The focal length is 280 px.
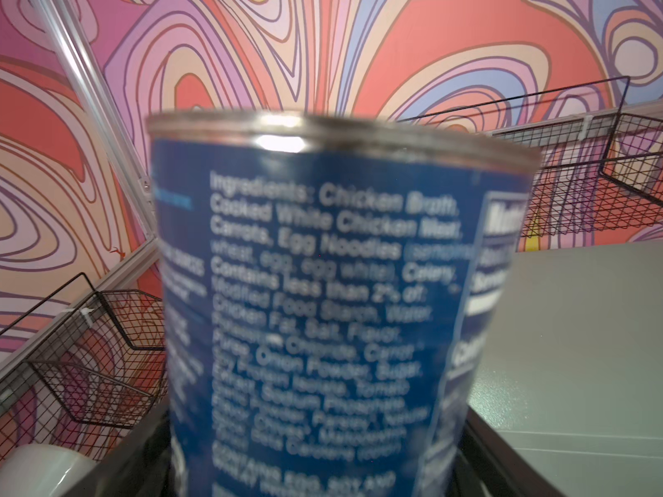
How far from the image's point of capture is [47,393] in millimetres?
318

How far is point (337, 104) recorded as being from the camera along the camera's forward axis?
0.477 metres

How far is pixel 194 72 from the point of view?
17.66 inches

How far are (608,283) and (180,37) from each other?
64.3cm

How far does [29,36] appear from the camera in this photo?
0.364 m

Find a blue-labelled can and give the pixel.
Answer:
(318, 301)

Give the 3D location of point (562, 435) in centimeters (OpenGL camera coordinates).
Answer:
(15.4, -11.8, -20.2)

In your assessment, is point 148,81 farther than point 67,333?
Yes

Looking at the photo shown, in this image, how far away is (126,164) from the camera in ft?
1.596

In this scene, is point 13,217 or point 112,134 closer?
point 13,217

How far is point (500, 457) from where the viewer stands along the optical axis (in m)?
0.068

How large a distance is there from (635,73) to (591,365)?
0.468 m

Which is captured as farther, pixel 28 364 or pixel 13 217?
pixel 13 217

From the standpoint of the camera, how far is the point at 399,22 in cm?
42.6

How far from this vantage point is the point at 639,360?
23.6cm

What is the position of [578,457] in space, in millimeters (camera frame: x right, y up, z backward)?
(173, -138, -214)

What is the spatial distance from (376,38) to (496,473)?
51.1cm

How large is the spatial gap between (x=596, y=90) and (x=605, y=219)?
0.222 metres
